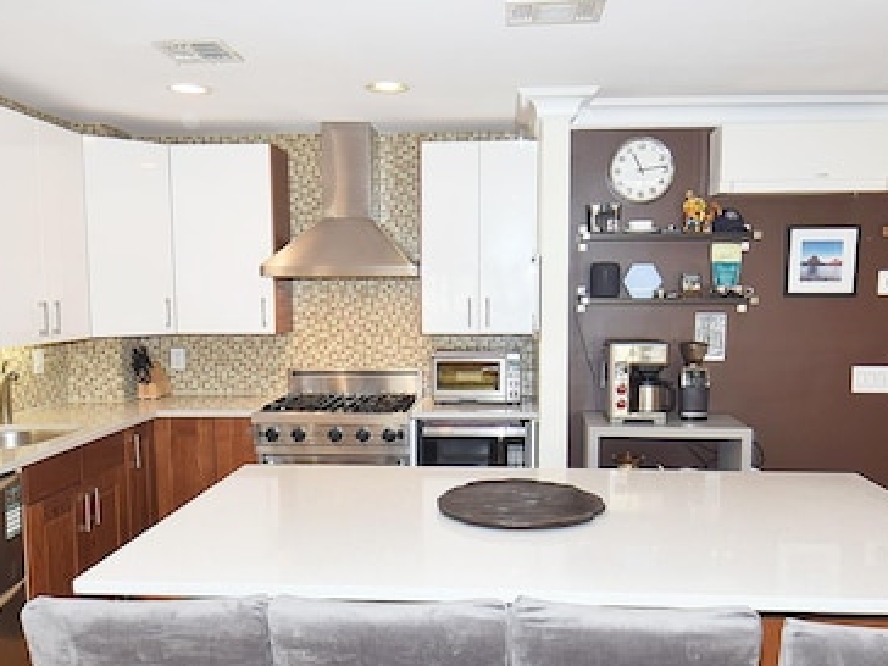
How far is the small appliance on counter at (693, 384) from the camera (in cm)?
372.9
